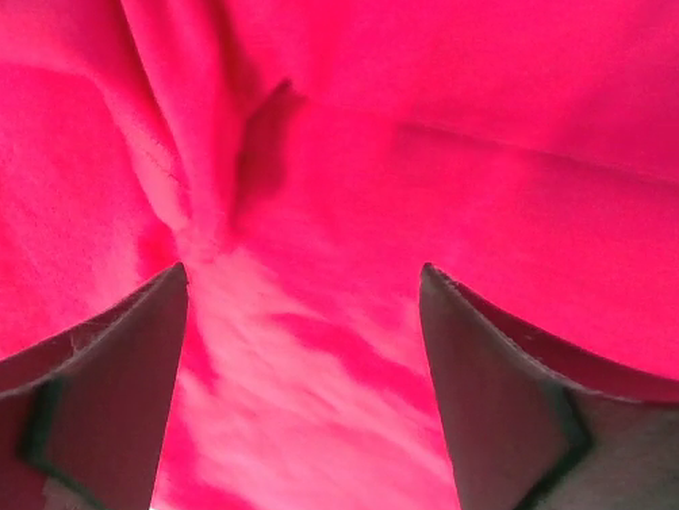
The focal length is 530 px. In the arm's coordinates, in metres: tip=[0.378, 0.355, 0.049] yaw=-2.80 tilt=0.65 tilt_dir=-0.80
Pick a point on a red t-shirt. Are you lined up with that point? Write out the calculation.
Red t-shirt: pixel (298, 89)
Going straight down, the gripper lands at: (328, 245)
Offset right in the picture ≈ -0.010 m
Offset up in the picture ≈ 0.050 m
Picture right, in the arm's axes = (cos(yaw), sin(yaw)) = (cos(-2.80), sin(-2.80)) = (-0.942, -0.335)
Picture up, in the arm's axes = (-sin(yaw), cos(yaw)) = (0.335, -0.942)
Move = offset right × picture right + offset up × picture up = -0.010 × (-0.942, -0.335) + 0.050 × (0.335, -0.942) = (0.026, -0.044) m
Goal = tip + move = (0.378, 0.355) + (0.026, -0.044) = (0.404, 0.311) m
Distance to move = √(0.026² + (-0.044)²) = 0.051 m
Lined up (within 0.02 m)? 0.051 ≥ 0.02, so no
